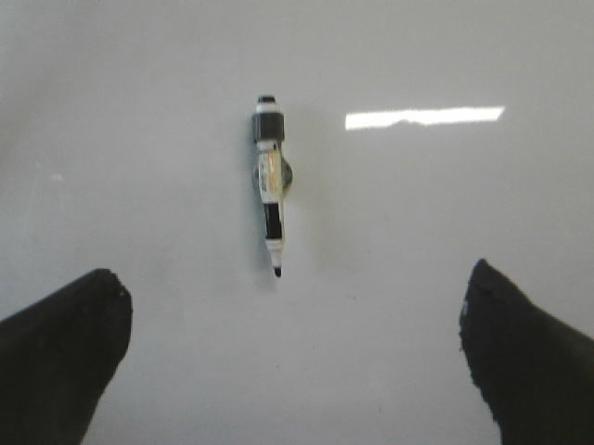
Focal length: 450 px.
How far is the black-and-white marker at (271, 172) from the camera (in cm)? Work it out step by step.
True span ~ 13.5 cm
Edges: (266, 95), (279, 276)
Span in pixels = sqrt((279 - 266)**2 + (276 - 95)**2) = 181 px
Depth = focal length * true span / span in pixels = 450 * 13.5 / 181 = 33.6 cm
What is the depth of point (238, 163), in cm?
36.0
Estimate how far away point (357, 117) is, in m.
0.353
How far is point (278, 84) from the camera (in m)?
0.353
